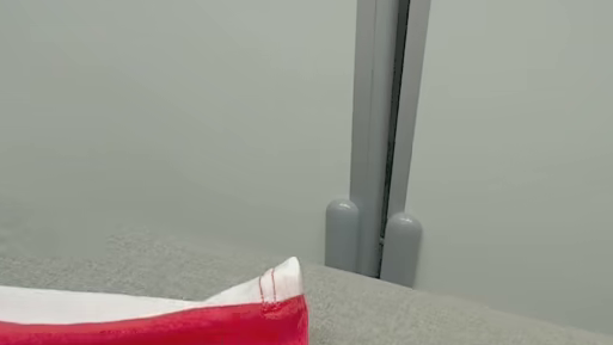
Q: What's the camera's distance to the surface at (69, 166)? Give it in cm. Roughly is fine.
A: about 83 cm
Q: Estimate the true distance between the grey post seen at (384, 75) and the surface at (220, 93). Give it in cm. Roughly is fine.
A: about 19 cm
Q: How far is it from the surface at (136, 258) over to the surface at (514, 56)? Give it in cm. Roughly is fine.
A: about 37 cm
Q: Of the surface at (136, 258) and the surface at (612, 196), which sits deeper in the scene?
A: the surface at (612, 196)
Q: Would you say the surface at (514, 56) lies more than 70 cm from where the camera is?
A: no
